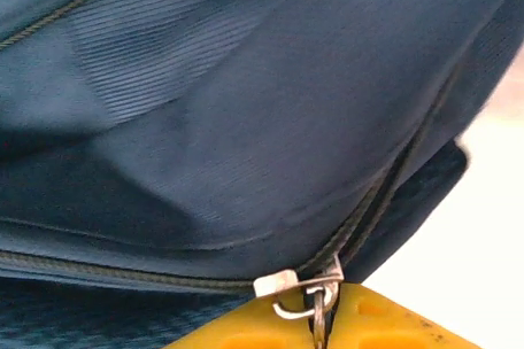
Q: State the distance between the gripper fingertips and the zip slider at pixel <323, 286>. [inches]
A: 0.5 inches
